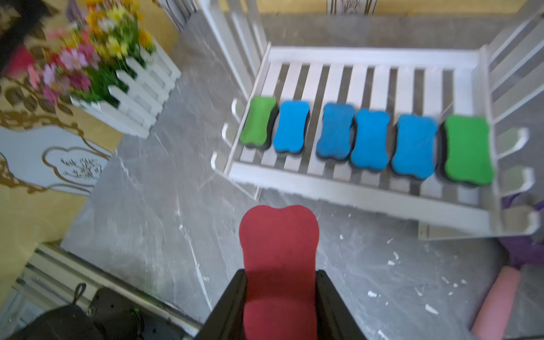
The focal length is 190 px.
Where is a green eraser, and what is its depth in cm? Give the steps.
Position in the image: (259, 125)
Edges: (254, 147), (264, 96)
Span in pixels = sqrt((264 - 254)^2 + (147 - 96)^2) = 52 px
Actual span ≈ 7.2 cm
Distance from the camera = focal length * actual span / span in pixels = 190 * 7.2 / 52 = 26.3 cm
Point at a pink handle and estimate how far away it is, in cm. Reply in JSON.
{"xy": [494, 300], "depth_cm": 25.5}
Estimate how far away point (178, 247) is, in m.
0.375
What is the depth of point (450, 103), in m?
0.237
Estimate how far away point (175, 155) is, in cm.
44.8
